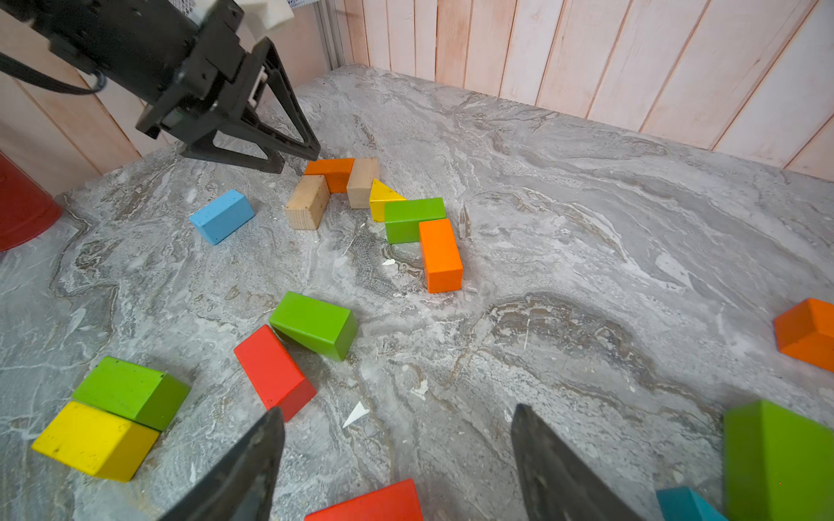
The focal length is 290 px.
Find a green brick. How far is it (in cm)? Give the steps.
Position in the image: (143, 395)
Edge pixels: (88, 375), (178, 408)
Apparent span = √((178 - 88)² + (408 - 375)²) = 96 px
Real span ≈ 6.7 cm
Depth = focal length × real span / apparent span = 290 × 6.7 / 96 = 20.2 cm
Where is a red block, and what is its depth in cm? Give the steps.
Position in the image: (282, 386)
Edge pixels: (247, 338), (299, 410)
Apparent span = √((299 - 247)² + (410 - 338)²) = 89 px
Real span ≈ 6.3 cm
Depth = focal length × real span / apparent span = 290 × 6.3 / 89 = 20.5 cm
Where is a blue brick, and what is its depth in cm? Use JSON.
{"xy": [227, 212], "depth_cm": 32.7}
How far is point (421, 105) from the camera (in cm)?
51.8
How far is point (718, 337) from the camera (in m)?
0.216
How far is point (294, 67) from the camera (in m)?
0.648
